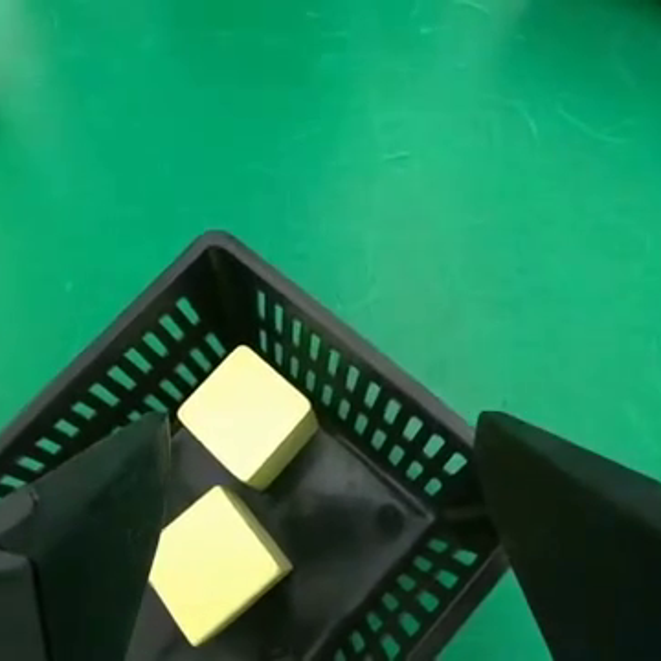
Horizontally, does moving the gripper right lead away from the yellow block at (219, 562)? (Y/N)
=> Y
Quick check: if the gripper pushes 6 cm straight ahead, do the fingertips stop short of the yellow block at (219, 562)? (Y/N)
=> N
